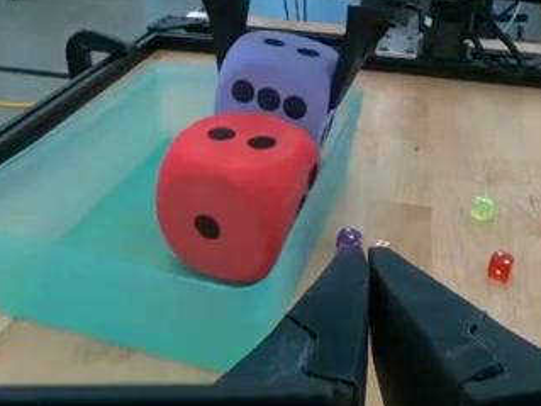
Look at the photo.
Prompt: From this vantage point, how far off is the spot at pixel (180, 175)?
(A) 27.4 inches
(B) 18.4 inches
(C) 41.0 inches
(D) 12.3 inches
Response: D

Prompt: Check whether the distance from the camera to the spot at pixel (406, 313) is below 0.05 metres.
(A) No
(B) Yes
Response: A

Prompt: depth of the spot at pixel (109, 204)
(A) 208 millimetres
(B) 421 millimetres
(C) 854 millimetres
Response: B

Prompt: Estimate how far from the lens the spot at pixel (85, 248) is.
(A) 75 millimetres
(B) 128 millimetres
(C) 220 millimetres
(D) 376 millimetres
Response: D

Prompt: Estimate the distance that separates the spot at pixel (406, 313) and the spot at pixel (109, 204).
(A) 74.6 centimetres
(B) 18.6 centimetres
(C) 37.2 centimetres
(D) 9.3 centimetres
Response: C

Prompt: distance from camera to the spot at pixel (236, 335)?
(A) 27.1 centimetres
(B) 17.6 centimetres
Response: A

